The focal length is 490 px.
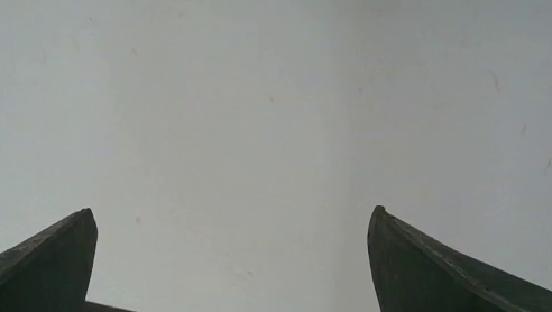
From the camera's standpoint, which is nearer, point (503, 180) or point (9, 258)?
point (9, 258)

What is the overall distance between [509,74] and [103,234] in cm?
38.1

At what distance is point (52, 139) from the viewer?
47.7 cm

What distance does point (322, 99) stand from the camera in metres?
0.418

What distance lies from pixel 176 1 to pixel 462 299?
420mm

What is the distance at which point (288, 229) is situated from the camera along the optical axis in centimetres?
42.0

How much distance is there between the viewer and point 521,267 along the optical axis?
379 millimetres

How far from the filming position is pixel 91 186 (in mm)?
465

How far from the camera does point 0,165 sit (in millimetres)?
490

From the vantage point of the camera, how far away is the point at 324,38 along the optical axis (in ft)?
1.378

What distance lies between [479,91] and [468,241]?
11.7cm

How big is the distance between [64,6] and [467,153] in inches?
15.96

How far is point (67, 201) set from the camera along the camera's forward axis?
47.0 centimetres

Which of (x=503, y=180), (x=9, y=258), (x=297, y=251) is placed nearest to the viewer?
(x=9, y=258)

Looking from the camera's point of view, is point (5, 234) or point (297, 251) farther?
point (5, 234)

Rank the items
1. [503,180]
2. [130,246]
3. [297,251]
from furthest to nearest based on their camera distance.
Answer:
1. [130,246]
2. [297,251]
3. [503,180]

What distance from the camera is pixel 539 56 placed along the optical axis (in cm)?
38.3

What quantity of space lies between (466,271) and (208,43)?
38.0cm

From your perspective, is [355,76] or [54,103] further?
[54,103]

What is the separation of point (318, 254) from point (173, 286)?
5.47 inches

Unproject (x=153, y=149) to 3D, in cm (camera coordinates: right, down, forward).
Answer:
(-11.7, -0.6, 45.1)

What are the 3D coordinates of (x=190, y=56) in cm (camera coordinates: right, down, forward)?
(-8.1, -9.2, 44.7)

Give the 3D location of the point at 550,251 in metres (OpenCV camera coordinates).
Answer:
(0.204, 0.072, 0.375)
